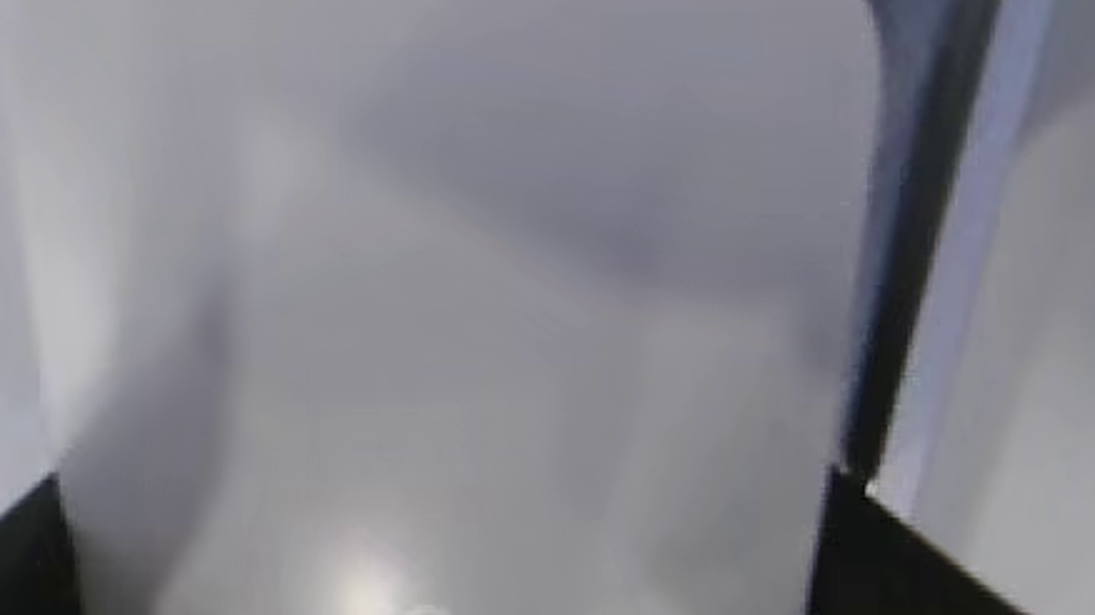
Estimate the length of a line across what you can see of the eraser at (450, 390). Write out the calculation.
Actual size ≈ 6.1 cm
Endpoints: (46, 390), (843, 390)
Size in the image = 843 − 46 = 797 px
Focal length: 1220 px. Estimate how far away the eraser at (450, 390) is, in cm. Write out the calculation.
Distance from the camera = focal length × actual size / size in the image = 1220 × 6.1 / 797 = 9.3 cm
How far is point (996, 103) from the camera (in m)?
0.112
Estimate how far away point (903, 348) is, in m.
0.125
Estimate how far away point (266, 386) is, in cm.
9.5
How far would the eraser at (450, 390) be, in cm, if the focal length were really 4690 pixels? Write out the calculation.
Distance from the camera = focal length × actual size / size in the image = 4690 × 6.1 / 797 = 35.9 cm
